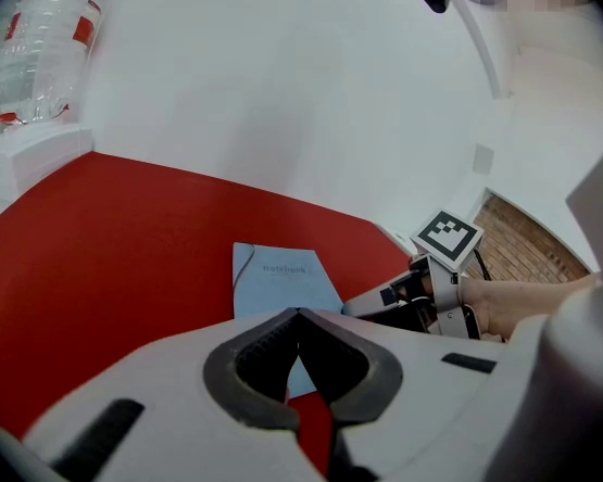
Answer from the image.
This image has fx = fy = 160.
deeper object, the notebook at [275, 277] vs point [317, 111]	Point [317, 111].
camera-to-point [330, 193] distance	62.8 cm.
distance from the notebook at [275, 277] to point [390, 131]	69.6 cm.
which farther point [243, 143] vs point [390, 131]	Point [390, 131].
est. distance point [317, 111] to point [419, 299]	53.9 cm.
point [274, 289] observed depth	20.9 cm.
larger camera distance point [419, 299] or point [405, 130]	Point [405, 130].
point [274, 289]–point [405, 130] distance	79.0 cm.
